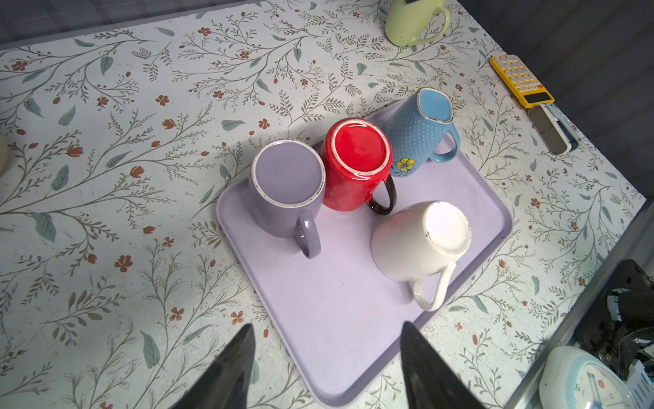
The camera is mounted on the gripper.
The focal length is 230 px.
the spot at pixel (146,185) depth value (cm): 28.3
the spot at pixel (332,311) vs the spot at pixel (525,51) farther: spot at pixel (525,51)
est. distance the spot at pixel (195,284) to the spot at pixel (323,395) (cm): 18.0
measured distance the spot at pixel (146,185) to the spot at pixel (354,208) (cm): 26.5
